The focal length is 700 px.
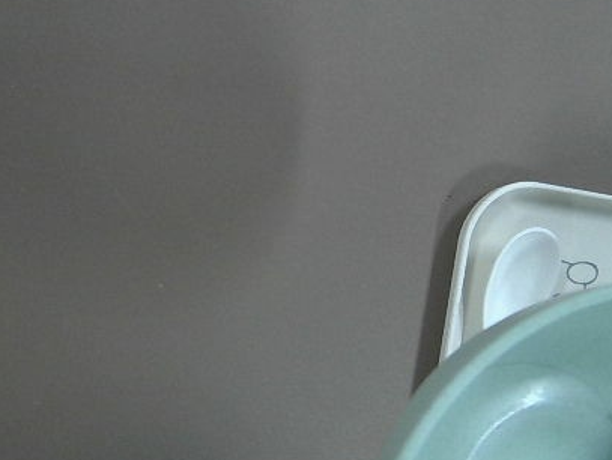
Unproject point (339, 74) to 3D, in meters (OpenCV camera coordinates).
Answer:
(0.015, -0.071, 0.317)

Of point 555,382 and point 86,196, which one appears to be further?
point 86,196

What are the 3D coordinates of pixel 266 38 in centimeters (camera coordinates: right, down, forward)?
(-1.7, -8.4, 30.5)

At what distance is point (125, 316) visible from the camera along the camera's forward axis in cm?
29.9

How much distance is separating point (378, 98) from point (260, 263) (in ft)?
0.308

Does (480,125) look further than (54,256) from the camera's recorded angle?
Yes

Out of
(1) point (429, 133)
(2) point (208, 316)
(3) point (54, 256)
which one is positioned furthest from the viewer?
(1) point (429, 133)

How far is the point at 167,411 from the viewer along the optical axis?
1.011 ft

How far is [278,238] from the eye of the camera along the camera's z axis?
0.316 m

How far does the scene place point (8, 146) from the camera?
278 mm

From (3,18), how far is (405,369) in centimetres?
23.5

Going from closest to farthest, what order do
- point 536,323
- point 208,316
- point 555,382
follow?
point 536,323, point 555,382, point 208,316

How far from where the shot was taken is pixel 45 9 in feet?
0.909

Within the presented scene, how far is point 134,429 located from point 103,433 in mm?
13

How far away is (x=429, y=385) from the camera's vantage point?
192mm

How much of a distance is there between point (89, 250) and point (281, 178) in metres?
0.088

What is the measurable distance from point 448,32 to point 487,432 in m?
0.197

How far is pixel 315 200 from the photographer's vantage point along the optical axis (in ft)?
1.047

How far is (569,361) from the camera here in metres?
0.204

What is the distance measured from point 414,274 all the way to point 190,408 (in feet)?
0.397

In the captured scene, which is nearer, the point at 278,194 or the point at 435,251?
the point at 278,194

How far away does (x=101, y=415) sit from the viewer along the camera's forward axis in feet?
0.983

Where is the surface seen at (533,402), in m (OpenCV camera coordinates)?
(0.068, 0.051, 0.210)
